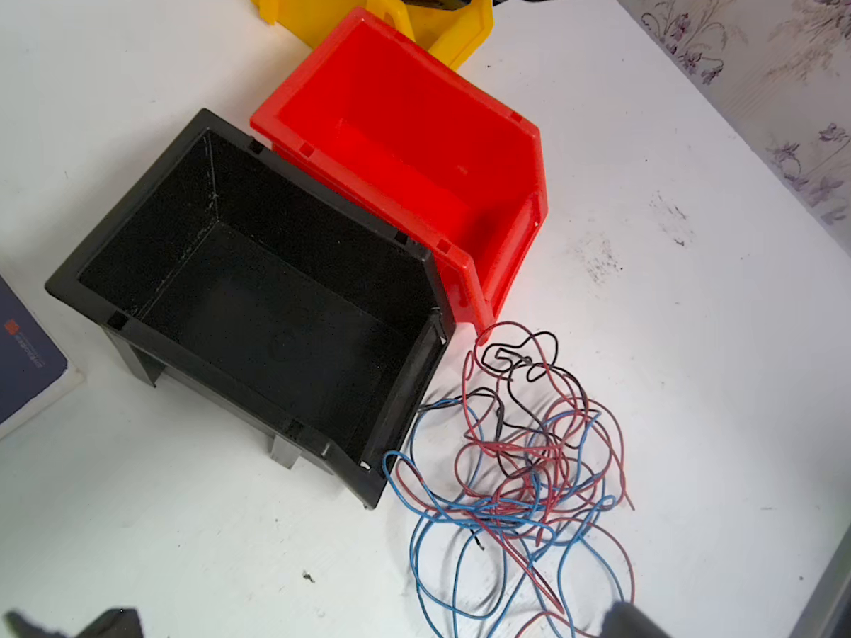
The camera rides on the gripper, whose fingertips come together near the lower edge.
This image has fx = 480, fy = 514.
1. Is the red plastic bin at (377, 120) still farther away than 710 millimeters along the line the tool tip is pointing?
Nope.
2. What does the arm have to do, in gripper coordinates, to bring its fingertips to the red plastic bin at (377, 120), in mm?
You'd move 5 millimeters to the right, 75 millimeters up and 320 millimeters forward.
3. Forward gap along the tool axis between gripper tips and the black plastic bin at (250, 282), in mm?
231 millimeters more.
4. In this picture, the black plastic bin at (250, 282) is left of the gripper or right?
Left.
